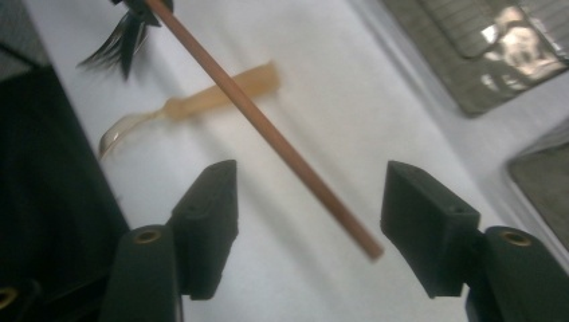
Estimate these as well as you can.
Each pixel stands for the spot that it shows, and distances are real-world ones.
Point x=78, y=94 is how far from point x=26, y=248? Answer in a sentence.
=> The vector from point x=26, y=248 to point x=78, y=94 has a length of 0.109 meters.
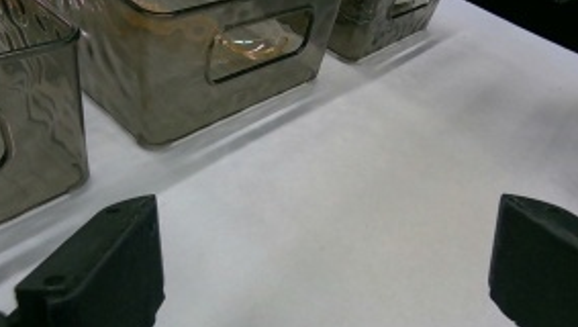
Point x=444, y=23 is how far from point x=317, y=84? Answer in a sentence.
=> The vector from point x=317, y=84 to point x=444, y=23 has a length of 0.231 meters.
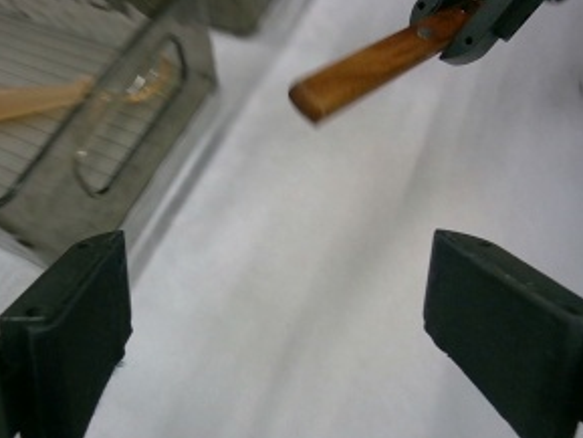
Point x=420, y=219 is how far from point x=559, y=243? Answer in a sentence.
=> The vector from point x=559, y=243 to point x=420, y=219 has a length of 0.064 meters.
